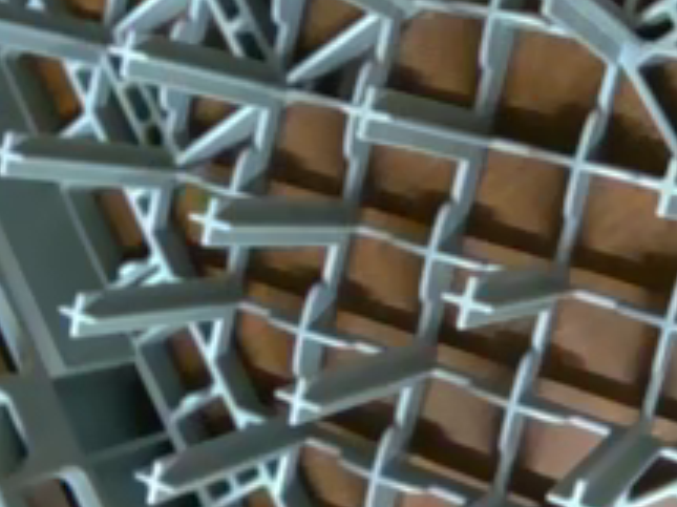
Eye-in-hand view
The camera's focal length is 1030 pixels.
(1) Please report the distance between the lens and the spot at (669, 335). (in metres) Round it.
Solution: ~0.29 m
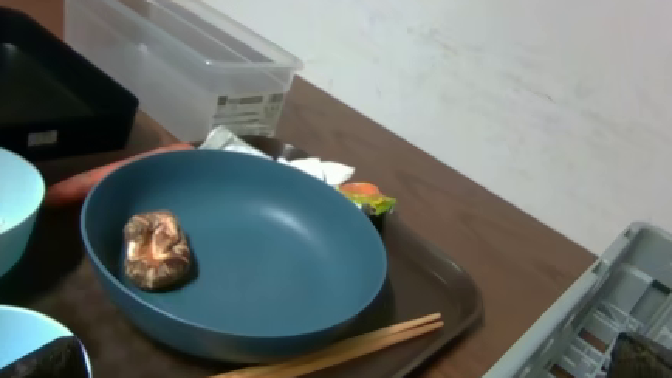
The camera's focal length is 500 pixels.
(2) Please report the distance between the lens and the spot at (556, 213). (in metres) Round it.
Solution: ~0.60 m
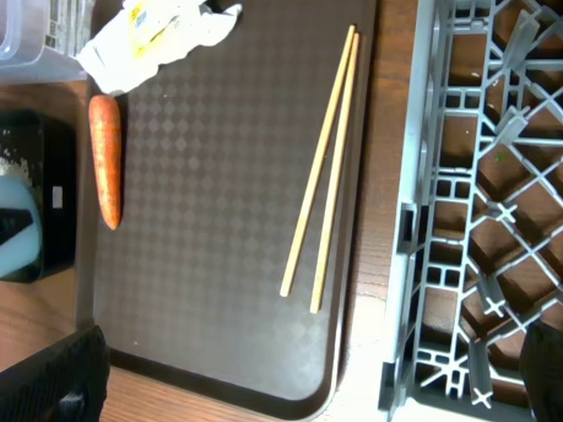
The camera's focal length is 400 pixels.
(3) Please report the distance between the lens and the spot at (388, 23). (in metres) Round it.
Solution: ~0.32 m
